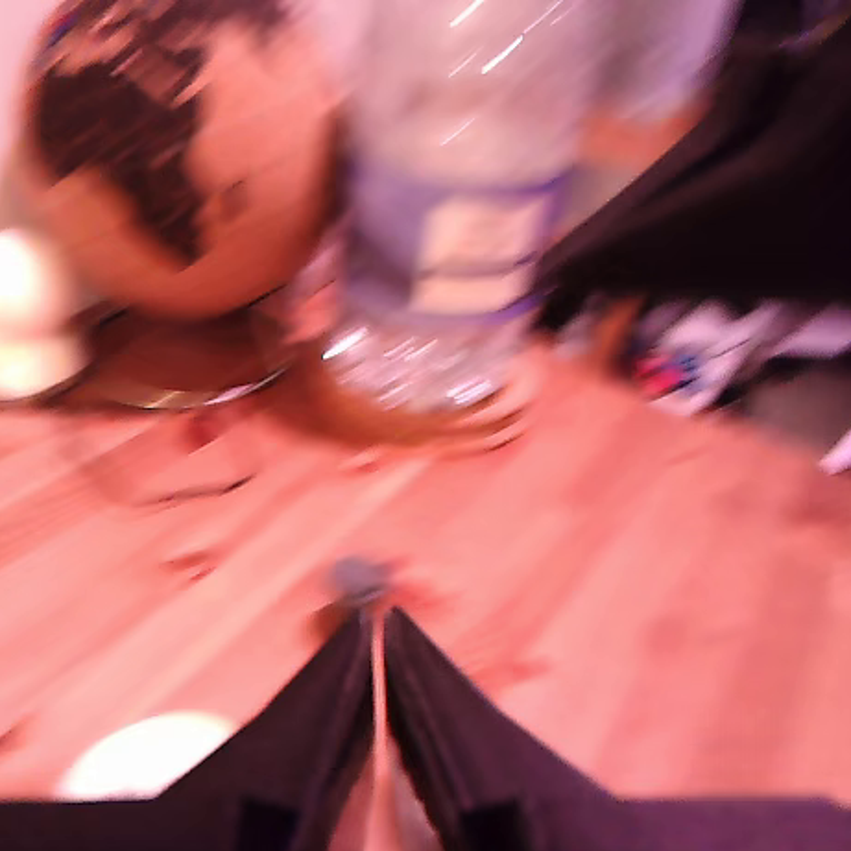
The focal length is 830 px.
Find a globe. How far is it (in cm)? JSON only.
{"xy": [181, 146], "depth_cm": 51.8}
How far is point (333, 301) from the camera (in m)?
0.631
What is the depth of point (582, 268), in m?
0.206
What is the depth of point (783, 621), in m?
0.523
